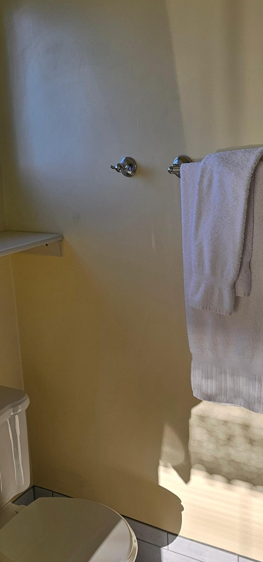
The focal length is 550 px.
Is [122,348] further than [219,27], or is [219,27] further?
[122,348]

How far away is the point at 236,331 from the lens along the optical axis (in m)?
1.48

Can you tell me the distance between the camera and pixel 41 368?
1.98m

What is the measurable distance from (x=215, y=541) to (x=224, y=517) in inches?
3.9

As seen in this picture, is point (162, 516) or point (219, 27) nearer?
point (219, 27)

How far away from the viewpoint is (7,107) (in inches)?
71.6

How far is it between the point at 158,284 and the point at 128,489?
0.75 m

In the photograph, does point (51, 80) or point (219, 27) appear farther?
point (51, 80)

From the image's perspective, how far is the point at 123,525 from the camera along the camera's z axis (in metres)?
1.54

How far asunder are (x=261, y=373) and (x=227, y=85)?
755 millimetres

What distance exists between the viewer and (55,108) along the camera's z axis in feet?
5.60

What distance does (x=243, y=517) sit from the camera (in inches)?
65.6

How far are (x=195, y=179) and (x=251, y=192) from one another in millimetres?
159

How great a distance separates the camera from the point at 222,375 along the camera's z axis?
1533mm

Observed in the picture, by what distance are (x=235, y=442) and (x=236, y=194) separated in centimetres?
74

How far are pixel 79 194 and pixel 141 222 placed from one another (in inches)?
9.3

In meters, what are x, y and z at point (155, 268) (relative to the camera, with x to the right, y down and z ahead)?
(0.07, -0.04, 1.65)

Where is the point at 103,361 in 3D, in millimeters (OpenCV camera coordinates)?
(-93, 265, 1828)

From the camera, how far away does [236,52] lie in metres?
1.39

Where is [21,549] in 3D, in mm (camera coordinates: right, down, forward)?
(-289, 712, 1472)

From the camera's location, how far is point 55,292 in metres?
1.87
